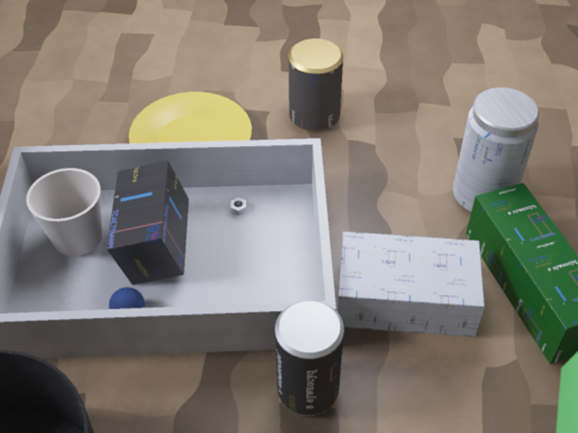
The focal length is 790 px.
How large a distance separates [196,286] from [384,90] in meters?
0.44

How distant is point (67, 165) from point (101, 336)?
0.853 ft

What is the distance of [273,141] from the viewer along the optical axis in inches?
38.95

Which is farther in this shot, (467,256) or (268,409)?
(467,256)

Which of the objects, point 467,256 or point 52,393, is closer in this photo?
point 52,393

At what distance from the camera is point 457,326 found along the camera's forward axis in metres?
0.87

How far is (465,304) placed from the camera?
2.755ft

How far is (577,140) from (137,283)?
0.64m

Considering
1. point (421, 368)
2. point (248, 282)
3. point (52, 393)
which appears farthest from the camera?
point (248, 282)

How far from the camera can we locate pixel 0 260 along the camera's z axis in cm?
89.5

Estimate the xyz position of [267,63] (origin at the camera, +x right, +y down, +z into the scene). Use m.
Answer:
(-0.034, -0.237, 1.214)

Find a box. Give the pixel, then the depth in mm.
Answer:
(410, 283), 859 mm

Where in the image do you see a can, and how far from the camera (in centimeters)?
(315,84), 104.4 centimeters

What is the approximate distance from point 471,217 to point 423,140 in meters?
0.18

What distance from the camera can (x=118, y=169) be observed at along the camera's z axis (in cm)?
100.7

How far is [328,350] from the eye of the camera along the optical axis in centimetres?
73.5

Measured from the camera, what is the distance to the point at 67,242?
93.5 centimetres

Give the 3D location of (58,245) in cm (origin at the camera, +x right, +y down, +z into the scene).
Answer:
(-27.5, 3.4, 94.6)

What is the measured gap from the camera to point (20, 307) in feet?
3.00
